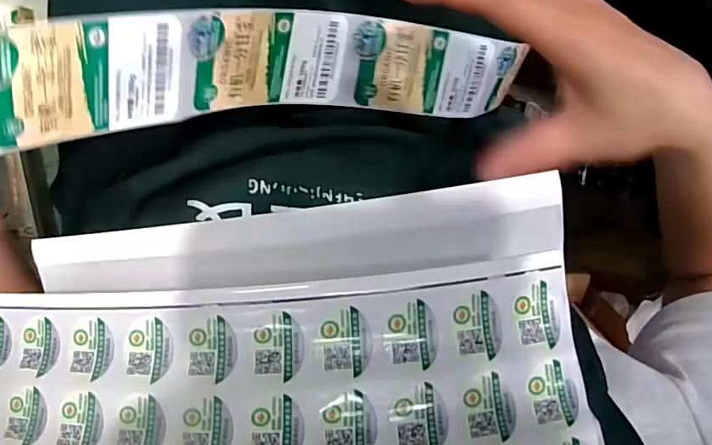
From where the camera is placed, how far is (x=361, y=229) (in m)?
0.182

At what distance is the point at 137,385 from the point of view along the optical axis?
151 mm

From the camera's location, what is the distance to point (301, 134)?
0.355m

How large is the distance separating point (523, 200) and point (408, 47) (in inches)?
7.98

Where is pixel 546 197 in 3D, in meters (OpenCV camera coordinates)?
(0.067, -0.007, 0.173)

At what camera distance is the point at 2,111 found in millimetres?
199

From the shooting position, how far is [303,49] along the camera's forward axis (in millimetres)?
315

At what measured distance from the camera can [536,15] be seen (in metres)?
0.194

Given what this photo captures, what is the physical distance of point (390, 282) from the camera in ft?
0.547

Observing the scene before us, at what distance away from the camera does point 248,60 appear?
29.6cm

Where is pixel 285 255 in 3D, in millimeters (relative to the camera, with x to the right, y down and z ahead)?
(-25, 12, 187)

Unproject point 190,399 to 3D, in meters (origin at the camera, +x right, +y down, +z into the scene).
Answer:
(-0.048, 0.055, 0.149)

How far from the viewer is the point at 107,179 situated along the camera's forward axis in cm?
35.5
